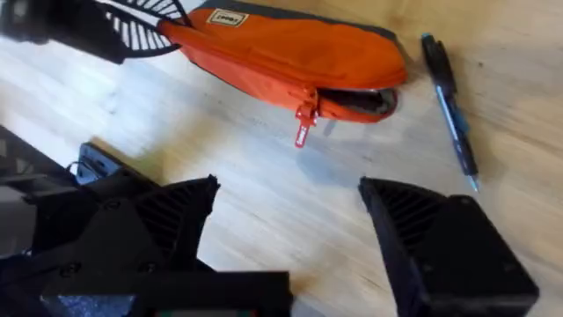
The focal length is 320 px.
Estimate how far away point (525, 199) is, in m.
0.285
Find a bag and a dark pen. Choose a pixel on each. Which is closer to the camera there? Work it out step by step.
Bag: pixel (281, 53), depth ≈ 25.0 cm
Dark pen: pixel (449, 97), depth ≈ 28.3 cm
Comparison: 25.0 < 28.3
Answer: bag
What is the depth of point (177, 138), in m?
0.422
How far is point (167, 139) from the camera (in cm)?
42.9
